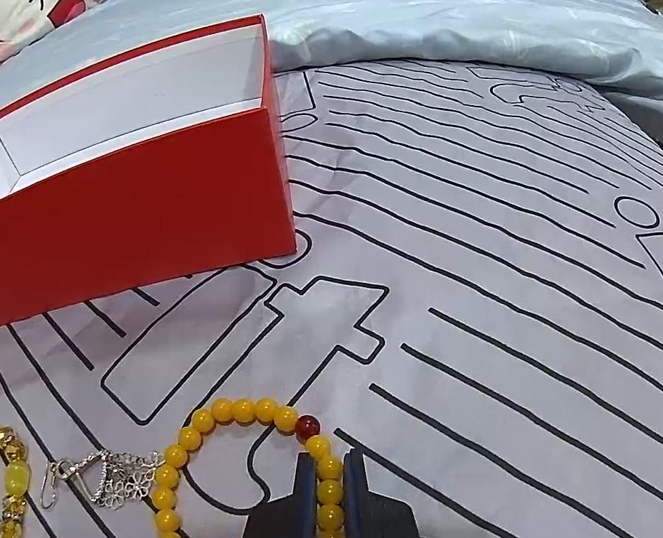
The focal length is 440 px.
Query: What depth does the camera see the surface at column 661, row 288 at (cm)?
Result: 15.2 cm
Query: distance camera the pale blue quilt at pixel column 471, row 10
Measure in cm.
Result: 36.9 cm
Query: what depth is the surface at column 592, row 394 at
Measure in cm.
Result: 12.5 cm
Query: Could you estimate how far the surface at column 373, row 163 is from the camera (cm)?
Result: 22.5 cm
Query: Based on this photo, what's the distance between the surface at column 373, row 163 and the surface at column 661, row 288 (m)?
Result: 0.152 m
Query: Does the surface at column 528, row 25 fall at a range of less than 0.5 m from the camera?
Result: Yes
